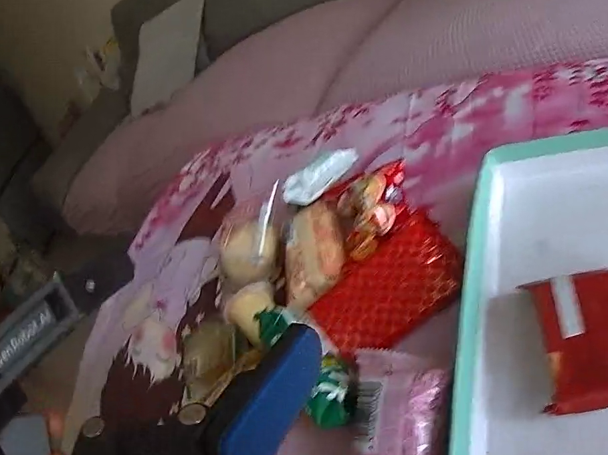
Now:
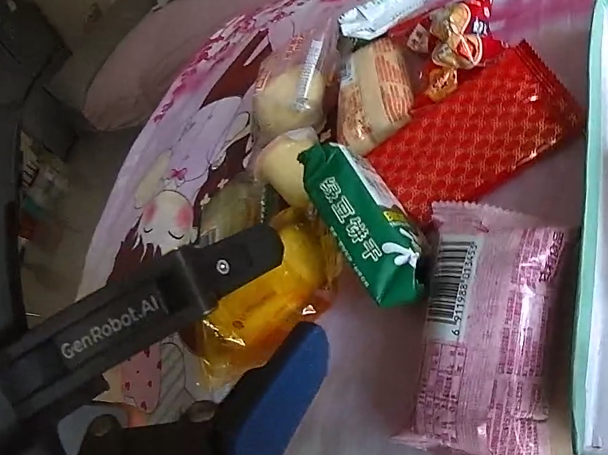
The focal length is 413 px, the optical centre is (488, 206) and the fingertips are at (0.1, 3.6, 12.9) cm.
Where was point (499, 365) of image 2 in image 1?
out of view
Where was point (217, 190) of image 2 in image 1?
[196, 324]
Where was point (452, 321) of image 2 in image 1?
[368, 439]
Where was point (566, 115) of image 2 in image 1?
[458, 271]
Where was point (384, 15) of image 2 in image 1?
[318, 180]
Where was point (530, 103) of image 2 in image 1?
[429, 265]
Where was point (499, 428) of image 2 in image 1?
out of view
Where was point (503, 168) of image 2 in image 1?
[411, 318]
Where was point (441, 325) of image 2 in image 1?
[361, 442]
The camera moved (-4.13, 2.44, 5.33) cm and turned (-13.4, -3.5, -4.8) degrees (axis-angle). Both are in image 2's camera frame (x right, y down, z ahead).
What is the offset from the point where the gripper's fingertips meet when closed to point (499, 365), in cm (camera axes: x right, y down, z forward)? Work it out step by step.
Match in image 1: out of view, so can't triangulate
Depth ≈ 13.0 cm
Right of the camera ≈ 0.4 cm
Down from the camera ≈ 5.3 cm
Offset = (right, down, depth) − fingertips = (0.4, 5.3, 13.0) − (0.1, 3.6, 12.9) = (0.3, 1.7, 0.1) cm
Between the fingers? maybe
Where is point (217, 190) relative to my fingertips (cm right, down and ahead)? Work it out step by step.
Match in image 1: (196, 324)
Lens distortion: too large to triangulate
Depth ≈ 27.1 cm
Right of the camera ≈ -21.1 cm
Down from the camera ≈ -1.3 cm
Offset = (right, down, depth) − fingertips = (-21.1, -1.3, 27.1) − (0.1, 3.6, 12.9) = (-21.2, -4.9, 14.2) cm
Between the fingers? no
